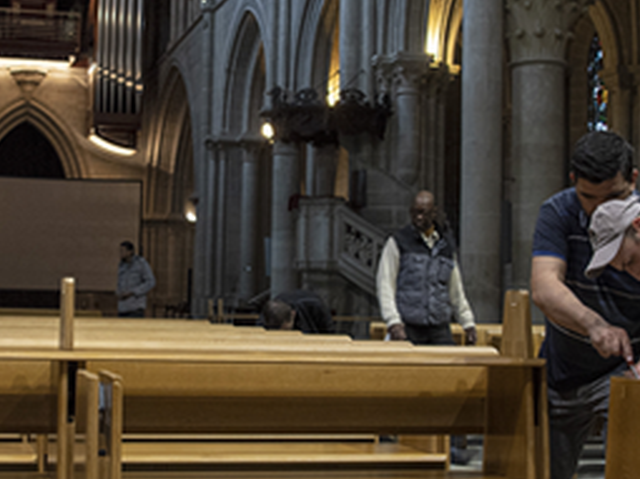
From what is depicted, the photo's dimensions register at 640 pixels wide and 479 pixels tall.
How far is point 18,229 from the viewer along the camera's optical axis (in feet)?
82.0

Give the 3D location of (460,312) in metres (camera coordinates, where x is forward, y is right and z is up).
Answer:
(6.61, 0.76, -0.40)

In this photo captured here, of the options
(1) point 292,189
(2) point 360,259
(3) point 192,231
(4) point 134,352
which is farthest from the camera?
(3) point 192,231

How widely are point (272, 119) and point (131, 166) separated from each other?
58.3ft

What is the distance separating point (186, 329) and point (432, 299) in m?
1.75

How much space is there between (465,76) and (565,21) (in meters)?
1.24

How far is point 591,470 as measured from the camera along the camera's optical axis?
686 centimetres

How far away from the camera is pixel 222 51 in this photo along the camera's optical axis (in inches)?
1034

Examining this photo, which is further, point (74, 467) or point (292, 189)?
point (292, 189)

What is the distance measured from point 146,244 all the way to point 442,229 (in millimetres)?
27568

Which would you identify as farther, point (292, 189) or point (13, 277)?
point (13, 277)

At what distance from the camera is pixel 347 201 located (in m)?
16.6

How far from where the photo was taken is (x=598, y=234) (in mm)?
3053

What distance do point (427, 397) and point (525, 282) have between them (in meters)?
11.8

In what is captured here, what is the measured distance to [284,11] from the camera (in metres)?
21.5

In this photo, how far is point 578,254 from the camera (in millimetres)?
3614

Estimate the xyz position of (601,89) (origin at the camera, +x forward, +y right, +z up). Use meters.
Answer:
(23.22, 5.33, 2.88)

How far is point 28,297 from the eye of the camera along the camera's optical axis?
27.7m

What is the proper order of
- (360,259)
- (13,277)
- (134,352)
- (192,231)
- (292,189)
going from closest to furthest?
(134,352) < (360,259) < (292,189) < (13,277) < (192,231)

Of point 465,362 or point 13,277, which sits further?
point 13,277

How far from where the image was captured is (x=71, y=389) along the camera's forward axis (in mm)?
3264

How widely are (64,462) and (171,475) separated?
0.59 meters

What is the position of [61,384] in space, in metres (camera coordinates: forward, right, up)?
(3.19, -0.70, -0.39)
